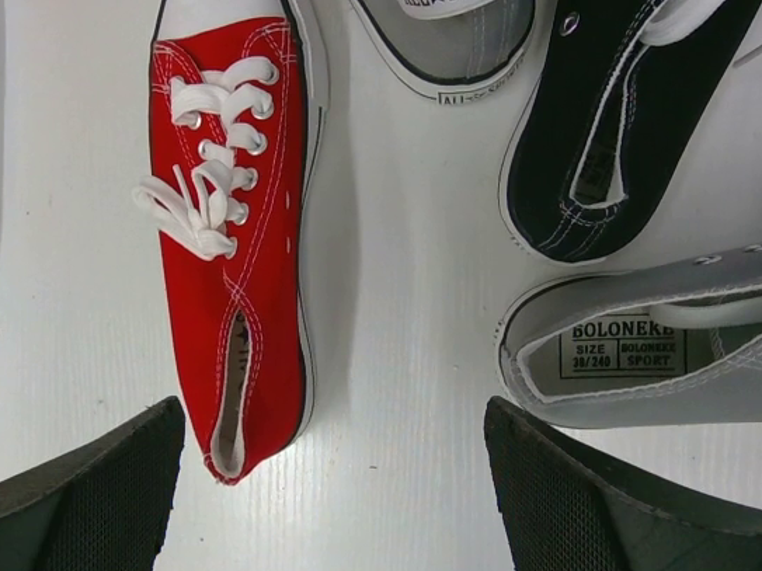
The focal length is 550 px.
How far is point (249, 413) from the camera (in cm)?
22.4
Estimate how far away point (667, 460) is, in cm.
24.5
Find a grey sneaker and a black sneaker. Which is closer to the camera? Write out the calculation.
Grey sneaker: pixel (682, 343), depth: about 22.5 cm
Black sneaker: pixel (636, 65), depth: about 19.1 cm
Compare the depths: 19.1 < 22.5
Answer: black sneaker
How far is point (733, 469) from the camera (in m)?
0.24
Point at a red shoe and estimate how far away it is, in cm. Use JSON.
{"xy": [239, 73], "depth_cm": 23.6}
